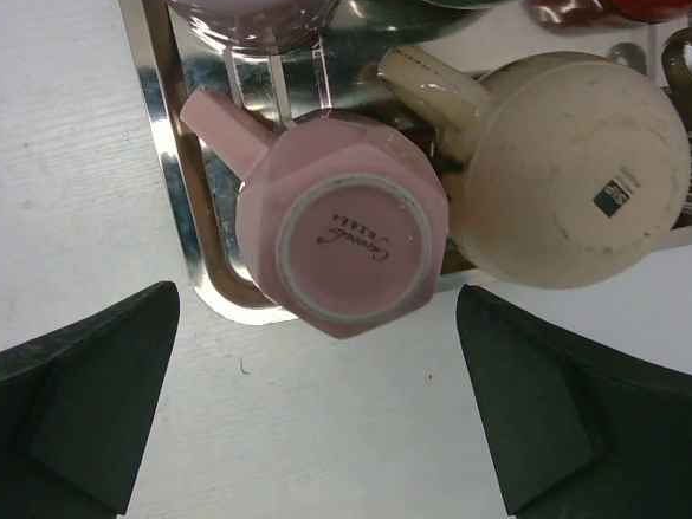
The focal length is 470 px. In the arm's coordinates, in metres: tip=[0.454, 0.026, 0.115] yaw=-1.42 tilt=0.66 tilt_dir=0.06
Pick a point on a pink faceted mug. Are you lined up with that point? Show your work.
Pink faceted mug: at (343, 200)
Where the gripper would land if lowered straight down: (317, 292)
Error right in the picture ≈ 0.008 m
Error up in the picture ≈ 0.030 m
Picture right, in the arm's axes = (cos(yaw), sin(yaw)) = (cos(-1.42), sin(-1.42)) = (0.150, -0.989)
Picture up, in the arm's axes = (-sin(yaw), cos(yaw)) = (0.989, 0.150)
Move = error right × picture right + error up × picture up = 0.008 × (0.150, -0.989) + 0.030 × (0.989, 0.150) = (0.031, -0.003) m
New position = tip + move = (0.454, 0.026) + (0.031, -0.003) = (0.485, 0.023) m
Distance to move = √(0.031² + (-0.003)²) = 0.031 m
Lined up (within 0.02 m)? 0.031 ≥ 0.02, so no
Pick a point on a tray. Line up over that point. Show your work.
Tray: at (330, 72)
Where the gripper would land if lowered straight down: (317, 292)
Error right in the picture ≈ 0.012 m
Error up in the picture ≈ 0.079 m
Picture right, in the arm's axes = (cos(yaw), sin(yaw)) = (cos(-1.42), sin(-1.42)) = (0.150, -0.989)
Picture up, in the arm's axes = (-sin(yaw), cos(yaw)) = (0.989, 0.150)
Move = error right × picture right + error up × picture up = 0.012 × (0.150, -0.989) + 0.079 × (0.989, 0.150) = (0.080, 0.000) m
New position = tip + move = (0.454, 0.026) + (0.080, 0.000) = (0.534, 0.026) m
Distance to move = √(0.080² + 0.000²) = 0.080 m
Lined up to begin with (within 0.02 m)? 0.080 ≥ 0.02, so no
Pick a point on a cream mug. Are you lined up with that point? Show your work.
Cream mug: at (569, 147)
Where the gripper would land if lowered straight down: (317, 292)
Error right in the picture ≈ 0.088 m
Error up in the picture ≈ 0.045 m
Picture right, in the arm's axes = (cos(yaw), sin(yaw)) = (cos(-1.42), sin(-1.42)) = (0.150, -0.989)
Picture up, in the arm's axes = (-sin(yaw), cos(yaw)) = (0.989, 0.150)
Move = error right × picture right + error up × picture up = 0.088 × (0.150, -0.989) + 0.045 × (0.989, 0.150) = (0.058, -0.080) m
New position = tip + move = (0.454, 0.026) + (0.058, -0.080) = (0.512, -0.054) m
Distance to move = √(0.058² + (-0.080)²) = 0.099 m
Lined up (within 0.02 m)? 0.099 ≥ 0.02, so no
